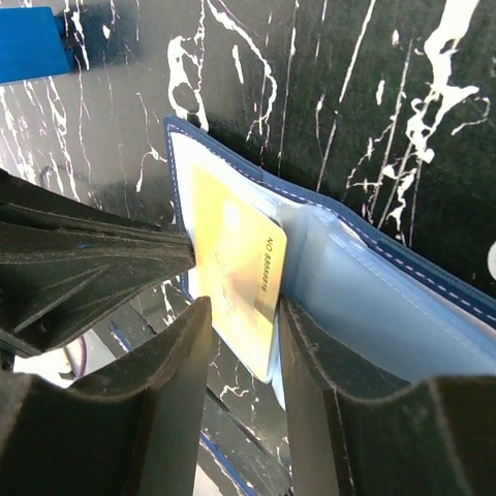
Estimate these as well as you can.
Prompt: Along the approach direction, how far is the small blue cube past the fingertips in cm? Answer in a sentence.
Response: The axial distance from the jaws to the small blue cube is 12 cm.

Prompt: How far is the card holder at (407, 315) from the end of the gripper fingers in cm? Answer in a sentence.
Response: The gap from the gripper tips to the card holder at (407, 315) is around 6 cm.

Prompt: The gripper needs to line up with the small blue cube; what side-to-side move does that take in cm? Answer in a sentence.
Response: Measured left/right from the fingertips, the small blue cube sits 11 cm left.

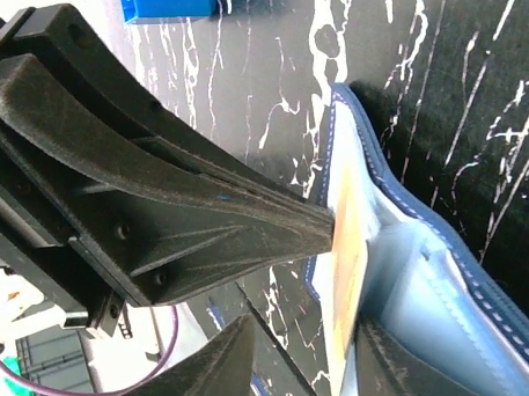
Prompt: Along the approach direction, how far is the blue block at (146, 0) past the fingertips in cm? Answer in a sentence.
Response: The axial distance from the jaws to the blue block at (146, 0) is 16 cm.

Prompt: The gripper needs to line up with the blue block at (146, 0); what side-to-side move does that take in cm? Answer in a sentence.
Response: Measured left/right from the fingertips, the blue block at (146, 0) sits 8 cm left.

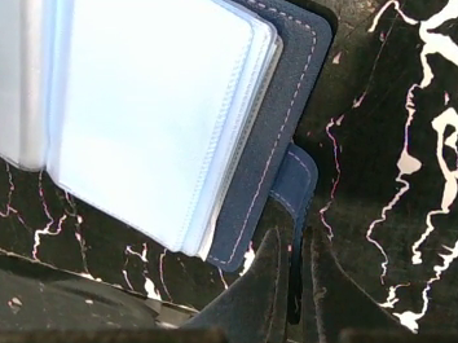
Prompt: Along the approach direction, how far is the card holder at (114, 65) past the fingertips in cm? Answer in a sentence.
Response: The axial distance from the jaws to the card holder at (114, 65) is 4 cm.

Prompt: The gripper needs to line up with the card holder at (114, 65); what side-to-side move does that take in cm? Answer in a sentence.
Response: Measured left/right from the fingertips, the card holder at (114, 65) sits 5 cm left.

